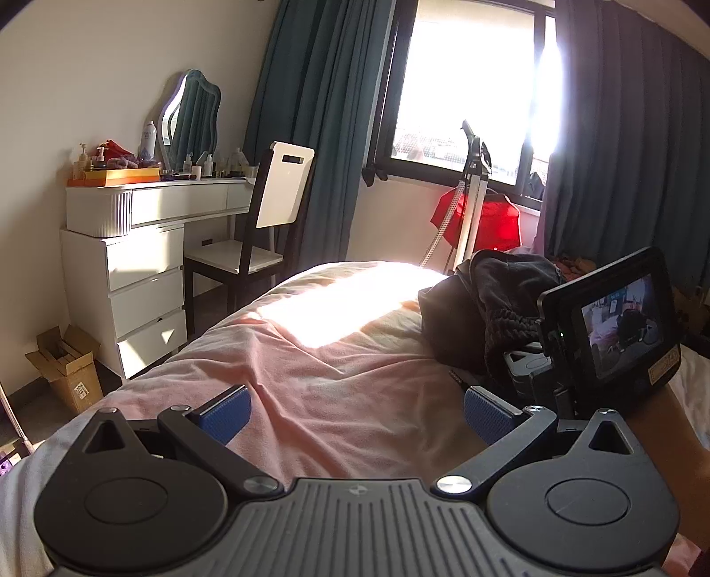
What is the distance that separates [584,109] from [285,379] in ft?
6.08

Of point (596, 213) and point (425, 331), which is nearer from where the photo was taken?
point (425, 331)

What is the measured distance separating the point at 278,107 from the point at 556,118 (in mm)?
1602

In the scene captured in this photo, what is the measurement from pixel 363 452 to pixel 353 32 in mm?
2113

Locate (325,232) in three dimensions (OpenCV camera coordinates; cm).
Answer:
(-19.5, -45.1, 187.2)

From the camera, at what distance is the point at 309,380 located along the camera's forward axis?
1.102 feet

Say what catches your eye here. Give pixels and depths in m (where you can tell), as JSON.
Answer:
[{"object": "white dresser", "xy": [132, 248], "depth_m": 0.917}, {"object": "cardboard box", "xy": [66, 368]}, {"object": "black garment", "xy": [488, 302], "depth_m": 0.358}, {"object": "chair", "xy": [275, 213], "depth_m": 1.357}, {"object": "pink bed cover", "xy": [310, 355], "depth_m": 0.375}]

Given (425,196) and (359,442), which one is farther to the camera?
(425,196)

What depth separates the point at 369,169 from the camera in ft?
5.83

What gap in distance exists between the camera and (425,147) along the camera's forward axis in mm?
1769

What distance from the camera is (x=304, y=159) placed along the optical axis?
1349mm

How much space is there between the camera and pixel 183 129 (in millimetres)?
1348

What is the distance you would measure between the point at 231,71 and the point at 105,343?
1638 millimetres

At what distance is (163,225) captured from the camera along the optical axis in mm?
1022

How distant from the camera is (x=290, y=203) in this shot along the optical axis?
1.42 m

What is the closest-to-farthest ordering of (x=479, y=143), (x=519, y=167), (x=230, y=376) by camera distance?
(x=230, y=376) → (x=479, y=143) → (x=519, y=167)

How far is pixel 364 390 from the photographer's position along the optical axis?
0.33 m

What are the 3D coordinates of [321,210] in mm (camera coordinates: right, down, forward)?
(-211, -578, 1833)
